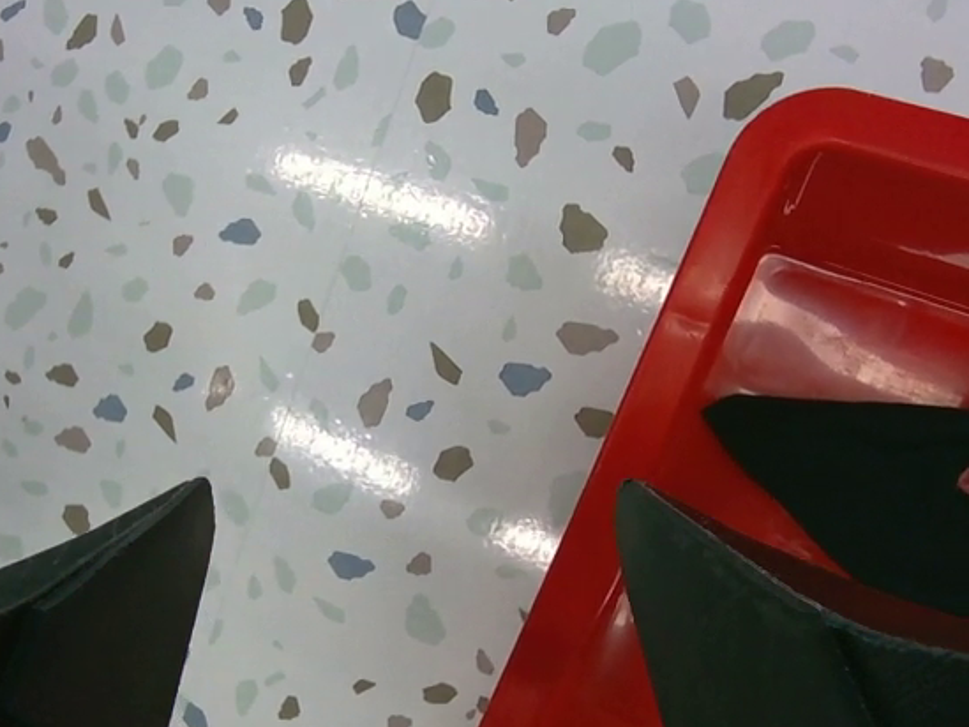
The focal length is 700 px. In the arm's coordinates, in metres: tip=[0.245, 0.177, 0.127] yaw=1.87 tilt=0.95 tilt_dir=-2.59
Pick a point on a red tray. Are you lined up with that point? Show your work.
Red tray: at (821, 288)
Going straight down, the gripper lands at: (519, 471)
Gap right in the image ≈ 0.099 m
Gap up in the image ≈ 0.060 m
Image right, in the arm's axes = (cos(yaw), sin(yaw)) = (cos(1.87), sin(1.87)) = (-0.295, 0.956)
Image up, in the arm's axes = (-sin(yaw), cos(yaw)) = (-0.956, -0.295)
Move = gap right × image right + gap up × image up = 0.099 × (-0.295, 0.956) + 0.060 × (-0.956, -0.295) = (-0.087, 0.077) m
Target = tip + move = (0.245, 0.177) + (-0.087, 0.077) = (0.158, 0.254) m
Length of the move = √((-0.087)² + 0.077²) = 0.116 m
Lined up (within 0.02 m)? 0.116 ≥ 0.02, so no
